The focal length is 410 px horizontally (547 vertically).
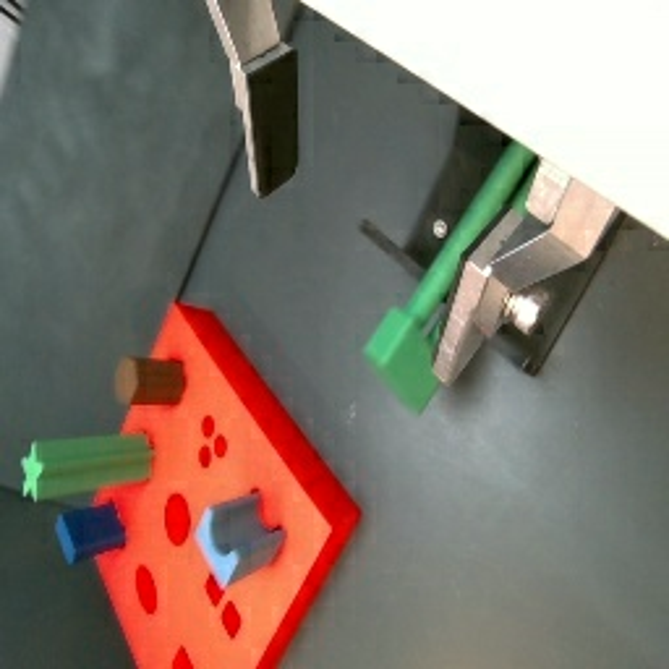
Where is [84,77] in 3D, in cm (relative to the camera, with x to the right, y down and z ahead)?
(-23.1, -18.6, 38.7)

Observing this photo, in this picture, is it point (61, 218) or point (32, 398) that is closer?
point (61, 218)

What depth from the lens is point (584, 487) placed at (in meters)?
0.257

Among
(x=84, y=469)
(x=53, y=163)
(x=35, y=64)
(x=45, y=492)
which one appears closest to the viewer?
(x=45, y=492)

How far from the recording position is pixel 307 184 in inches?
15.24

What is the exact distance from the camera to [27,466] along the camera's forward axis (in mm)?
326

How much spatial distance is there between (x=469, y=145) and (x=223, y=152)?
25.1 cm

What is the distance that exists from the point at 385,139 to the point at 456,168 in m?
0.070

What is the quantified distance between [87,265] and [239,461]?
24.8 cm

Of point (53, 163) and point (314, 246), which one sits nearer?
point (314, 246)

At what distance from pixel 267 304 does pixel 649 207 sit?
358 millimetres

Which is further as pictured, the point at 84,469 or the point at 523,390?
the point at 84,469

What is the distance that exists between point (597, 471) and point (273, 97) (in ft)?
0.837

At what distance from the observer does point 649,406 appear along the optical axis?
0.797 feet

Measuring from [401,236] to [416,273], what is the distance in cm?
7.6

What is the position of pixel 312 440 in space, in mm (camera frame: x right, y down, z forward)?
(-13, 69, 364)

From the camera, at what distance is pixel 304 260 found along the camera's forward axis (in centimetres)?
38.3

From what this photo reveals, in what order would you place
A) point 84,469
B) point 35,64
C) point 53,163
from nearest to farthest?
point 84,469, point 35,64, point 53,163

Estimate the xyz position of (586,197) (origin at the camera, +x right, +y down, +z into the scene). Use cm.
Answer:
(5.4, -2.2, 8.5)

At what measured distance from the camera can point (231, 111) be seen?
0.417 meters

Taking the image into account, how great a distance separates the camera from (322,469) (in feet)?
1.135

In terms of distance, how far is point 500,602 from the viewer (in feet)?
0.909

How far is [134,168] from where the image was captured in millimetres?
417
